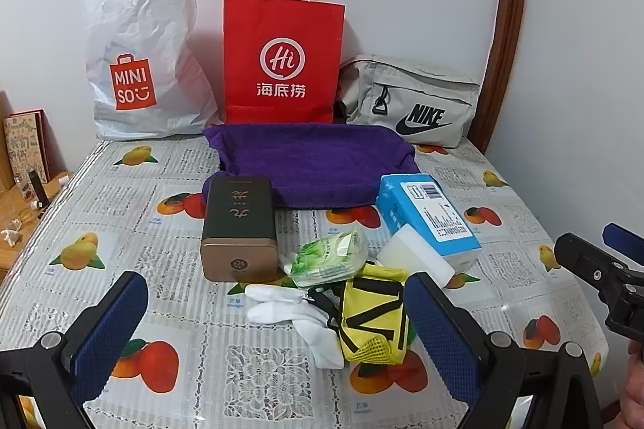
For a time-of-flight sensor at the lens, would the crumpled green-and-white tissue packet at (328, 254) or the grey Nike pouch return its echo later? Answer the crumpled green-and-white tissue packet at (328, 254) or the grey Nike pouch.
the grey Nike pouch
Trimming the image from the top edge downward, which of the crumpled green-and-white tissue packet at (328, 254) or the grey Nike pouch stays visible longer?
the crumpled green-and-white tissue packet
